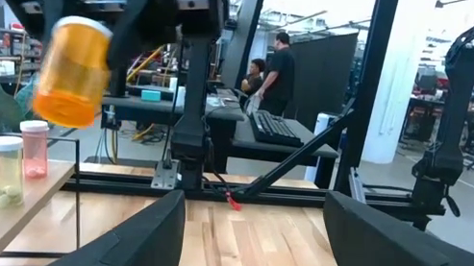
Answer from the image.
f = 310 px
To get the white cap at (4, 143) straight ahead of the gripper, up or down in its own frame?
It's down in the gripper's frame.
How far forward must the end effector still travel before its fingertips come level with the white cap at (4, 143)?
16.1 centimetres.
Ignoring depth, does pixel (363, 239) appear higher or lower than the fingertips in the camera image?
Pixel (363, 239) is lower in the camera image.
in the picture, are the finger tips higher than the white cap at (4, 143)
No.
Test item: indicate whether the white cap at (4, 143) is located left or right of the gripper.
Left, I think.
